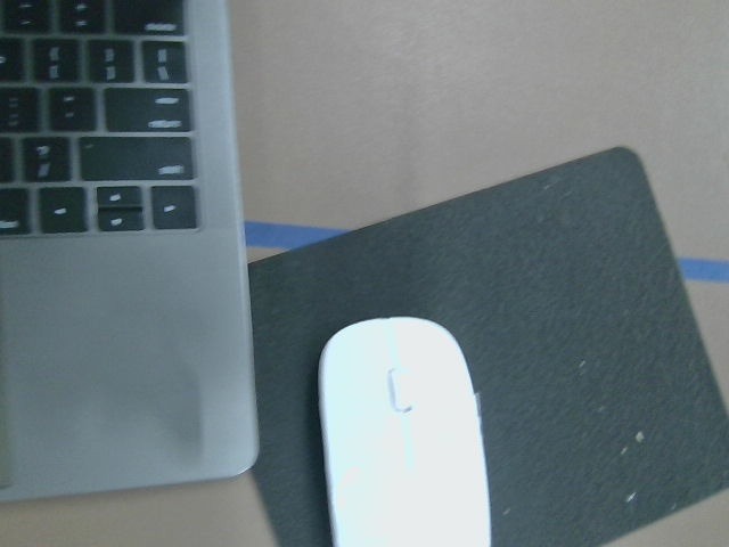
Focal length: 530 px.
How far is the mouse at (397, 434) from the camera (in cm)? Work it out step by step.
Actual size ≈ 6.5 cm
Opposite edges: (322, 442), (481, 427)
Apparent size = √((481 - 322)² + (442 - 427)²) = 160 px
Depth = focal length · actual size / apparent size = 530 · 6.5 / 160 = 21.5 cm
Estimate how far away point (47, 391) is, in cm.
19.0
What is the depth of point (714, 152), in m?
0.25
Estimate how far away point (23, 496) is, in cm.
18.7
